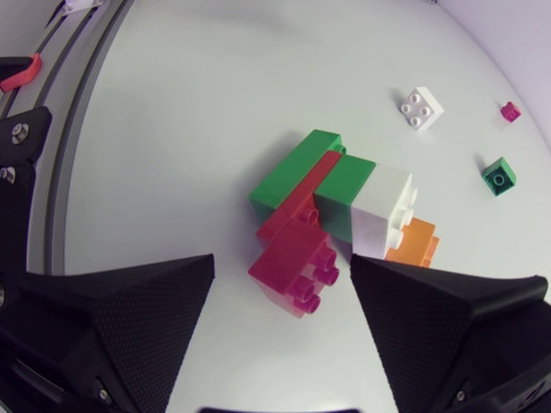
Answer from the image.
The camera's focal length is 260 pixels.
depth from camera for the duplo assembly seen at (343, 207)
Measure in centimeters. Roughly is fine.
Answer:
11 centimeters.
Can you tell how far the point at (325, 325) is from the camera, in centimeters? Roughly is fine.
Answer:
14 centimeters.
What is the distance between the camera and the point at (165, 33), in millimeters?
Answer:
206 millimeters.
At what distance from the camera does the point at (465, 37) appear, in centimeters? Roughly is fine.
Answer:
47 centimeters.
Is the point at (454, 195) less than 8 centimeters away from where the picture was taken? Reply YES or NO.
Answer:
NO.
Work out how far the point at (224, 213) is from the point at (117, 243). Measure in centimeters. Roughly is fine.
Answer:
7 centimeters.
